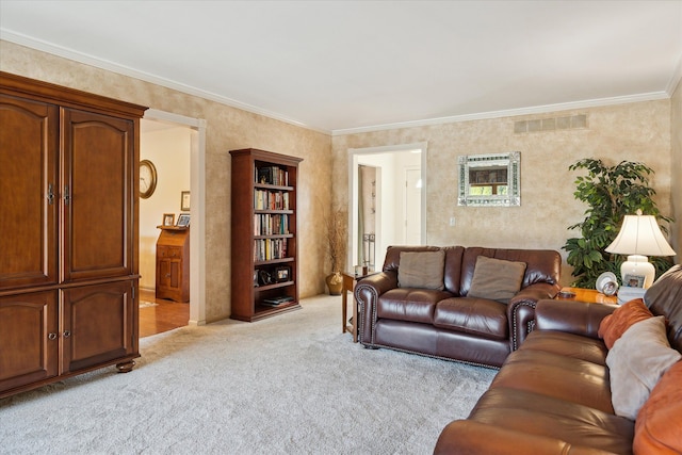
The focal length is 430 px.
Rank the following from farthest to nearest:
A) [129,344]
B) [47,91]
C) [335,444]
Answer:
[129,344], [47,91], [335,444]

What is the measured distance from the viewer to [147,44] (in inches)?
132

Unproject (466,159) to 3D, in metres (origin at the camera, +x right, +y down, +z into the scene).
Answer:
(1.65, -0.90, 5.68)

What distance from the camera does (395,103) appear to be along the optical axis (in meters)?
5.10

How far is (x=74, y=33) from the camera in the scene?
319cm

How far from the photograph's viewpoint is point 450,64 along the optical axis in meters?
3.78

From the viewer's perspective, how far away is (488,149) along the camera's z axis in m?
5.55

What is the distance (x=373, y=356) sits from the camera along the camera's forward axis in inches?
143

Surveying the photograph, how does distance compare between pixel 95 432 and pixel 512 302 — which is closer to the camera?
pixel 95 432

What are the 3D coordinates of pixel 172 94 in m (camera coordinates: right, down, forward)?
(-1.71, -1.35, 4.35)

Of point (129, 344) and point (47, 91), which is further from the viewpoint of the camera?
point (129, 344)

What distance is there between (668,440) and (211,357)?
125 inches

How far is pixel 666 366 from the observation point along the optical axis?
1514mm

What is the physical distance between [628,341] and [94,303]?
3.20m

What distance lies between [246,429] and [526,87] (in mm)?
4091

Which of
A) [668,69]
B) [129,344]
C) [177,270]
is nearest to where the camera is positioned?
[129,344]

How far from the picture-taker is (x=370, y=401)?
2.74 metres

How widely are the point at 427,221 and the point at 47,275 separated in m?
4.47

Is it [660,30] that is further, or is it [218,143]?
[218,143]

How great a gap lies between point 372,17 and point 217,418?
2.72 meters

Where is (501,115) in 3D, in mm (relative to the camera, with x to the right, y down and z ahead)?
(2023, -1411, 5430)

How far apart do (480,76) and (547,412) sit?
3.36 m

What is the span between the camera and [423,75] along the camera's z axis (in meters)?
4.07
